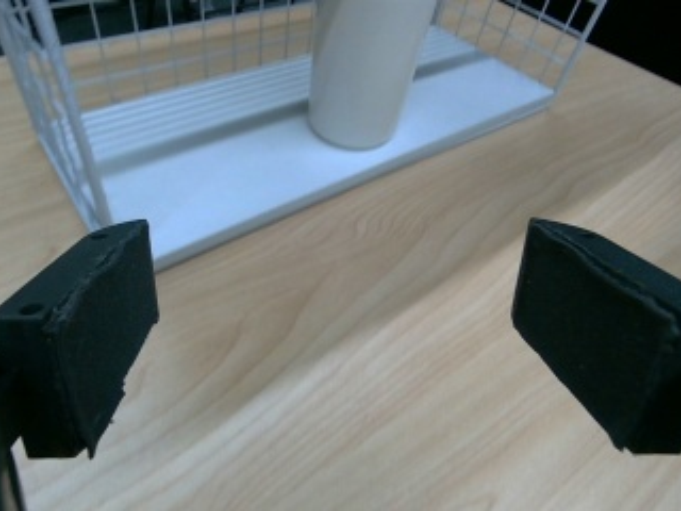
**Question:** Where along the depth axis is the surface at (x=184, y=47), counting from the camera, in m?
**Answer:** 0.421

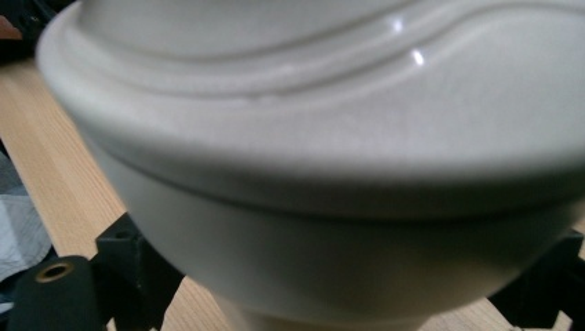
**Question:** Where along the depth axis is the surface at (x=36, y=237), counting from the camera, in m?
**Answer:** 0.258

